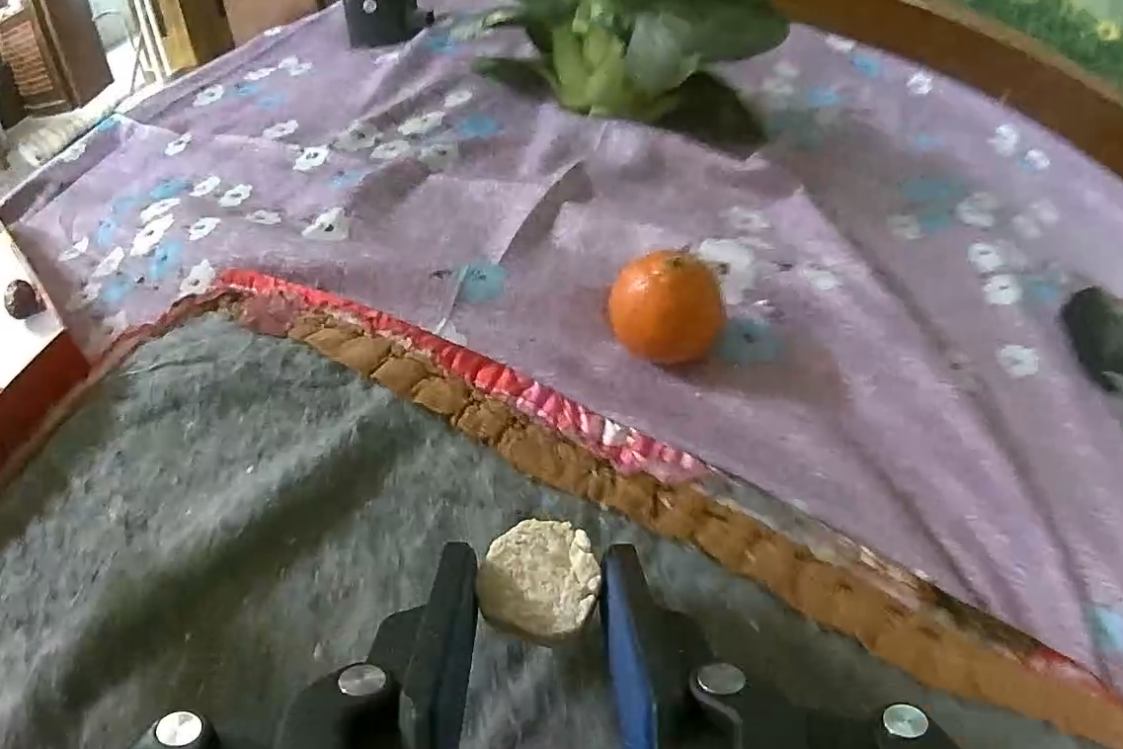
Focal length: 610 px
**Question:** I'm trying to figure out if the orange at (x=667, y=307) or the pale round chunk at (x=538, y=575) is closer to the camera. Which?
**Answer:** the pale round chunk

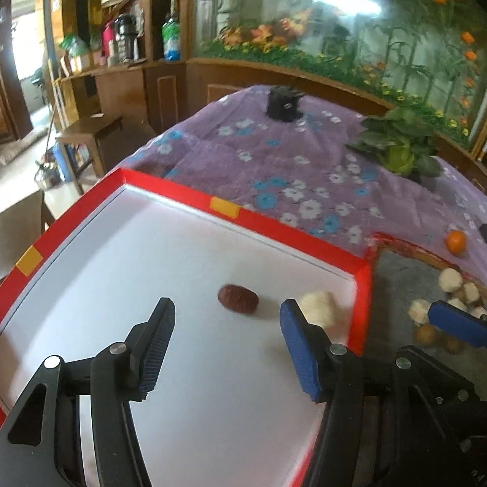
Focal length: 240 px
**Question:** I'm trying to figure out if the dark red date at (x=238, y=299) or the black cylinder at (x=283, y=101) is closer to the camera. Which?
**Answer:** the dark red date

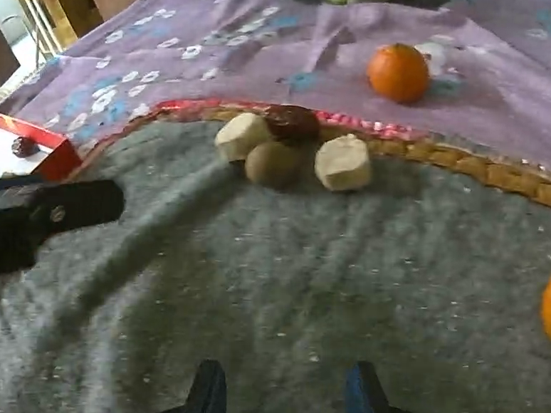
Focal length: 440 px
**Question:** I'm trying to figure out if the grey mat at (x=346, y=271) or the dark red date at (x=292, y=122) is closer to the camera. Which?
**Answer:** the grey mat

